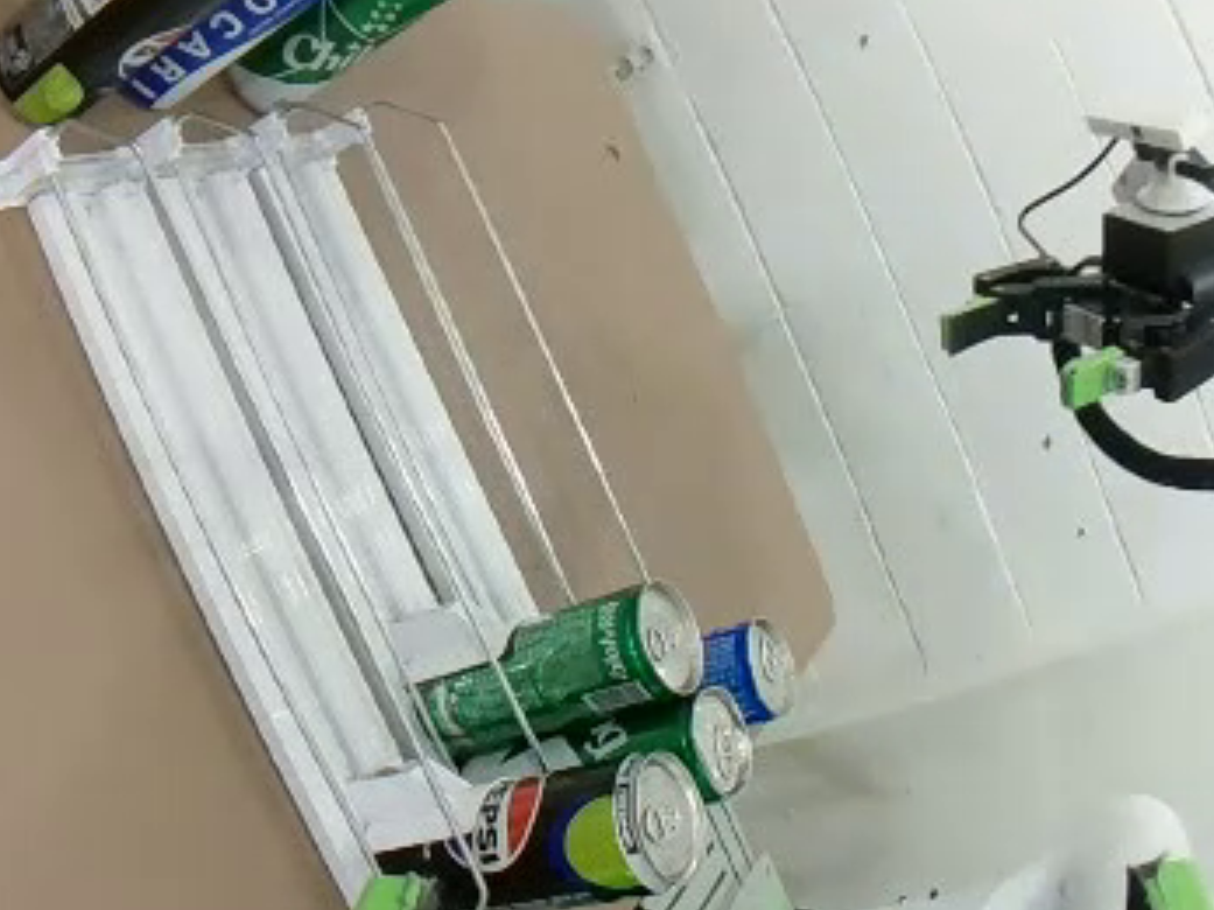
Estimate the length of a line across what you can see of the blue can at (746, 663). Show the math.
Physical span ~ 4.7 cm
Endpoints: (735, 628), (764, 721)
Span in the image = sqrt((764 - 735)**2 + (721 - 628)**2) = 97 px
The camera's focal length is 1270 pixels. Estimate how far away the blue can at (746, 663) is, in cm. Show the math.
Depth = focal length * physical span / span in the image = 1270 * 4.7 / 97 = 61.5 cm
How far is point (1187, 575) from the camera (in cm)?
182.2
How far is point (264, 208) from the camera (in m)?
0.609
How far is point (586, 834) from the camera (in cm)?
46.1
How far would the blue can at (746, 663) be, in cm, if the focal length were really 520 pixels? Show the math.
Depth = focal length * physical span / span in the image = 520 * 4.7 / 97 = 25.2 cm
